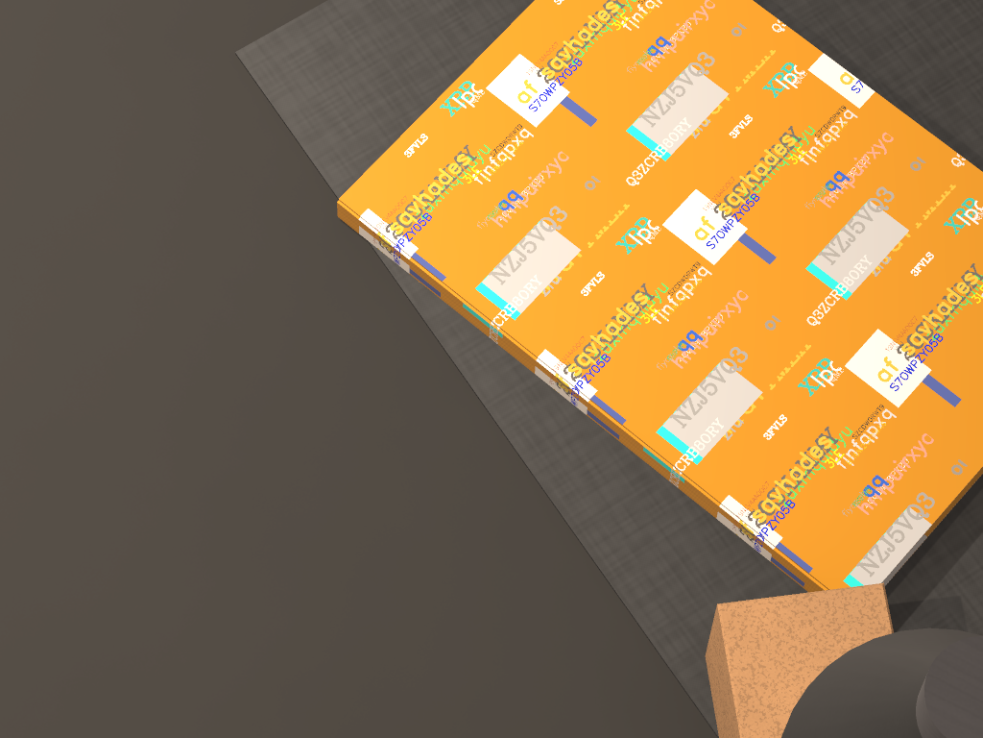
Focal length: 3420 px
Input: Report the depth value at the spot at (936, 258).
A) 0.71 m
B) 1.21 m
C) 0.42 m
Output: B
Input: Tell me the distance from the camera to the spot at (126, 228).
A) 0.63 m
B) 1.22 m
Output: B
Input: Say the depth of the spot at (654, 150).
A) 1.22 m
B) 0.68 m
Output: A
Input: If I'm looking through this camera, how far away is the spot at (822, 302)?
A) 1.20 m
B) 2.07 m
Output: A
